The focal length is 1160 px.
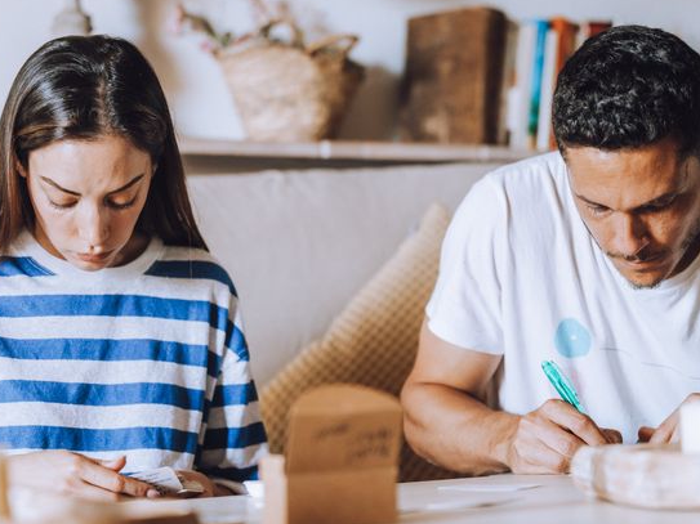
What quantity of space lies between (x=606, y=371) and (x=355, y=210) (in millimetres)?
766

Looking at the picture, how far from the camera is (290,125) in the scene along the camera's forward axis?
2.40 m

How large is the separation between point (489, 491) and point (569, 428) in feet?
0.81

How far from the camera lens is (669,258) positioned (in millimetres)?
1455

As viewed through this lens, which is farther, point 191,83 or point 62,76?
point 191,83

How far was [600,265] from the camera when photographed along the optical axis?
1.60 metres

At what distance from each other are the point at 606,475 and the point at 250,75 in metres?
1.60

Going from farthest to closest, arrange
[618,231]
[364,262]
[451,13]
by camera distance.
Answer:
[451,13], [364,262], [618,231]

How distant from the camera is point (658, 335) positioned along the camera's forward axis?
157 cm

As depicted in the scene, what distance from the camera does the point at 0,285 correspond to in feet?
4.79

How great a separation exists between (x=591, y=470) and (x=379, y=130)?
1805 millimetres

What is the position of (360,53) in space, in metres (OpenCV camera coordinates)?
(0.02, -0.47, 2.64)

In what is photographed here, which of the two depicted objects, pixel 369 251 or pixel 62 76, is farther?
pixel 369 251

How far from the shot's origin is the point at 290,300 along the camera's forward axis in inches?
81.0

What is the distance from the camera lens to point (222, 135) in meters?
2.52

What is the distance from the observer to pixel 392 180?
2265mm

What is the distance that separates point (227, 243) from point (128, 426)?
66 cm

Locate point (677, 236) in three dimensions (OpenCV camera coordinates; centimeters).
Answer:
(40, -3, 143)

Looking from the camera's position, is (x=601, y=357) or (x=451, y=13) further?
(x=451, y=13)

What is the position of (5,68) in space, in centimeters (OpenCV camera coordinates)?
(-69, -39, 234)

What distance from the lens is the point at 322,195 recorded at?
2207 mm

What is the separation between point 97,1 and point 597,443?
1585mm

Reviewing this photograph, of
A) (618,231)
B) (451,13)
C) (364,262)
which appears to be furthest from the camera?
(451,13)
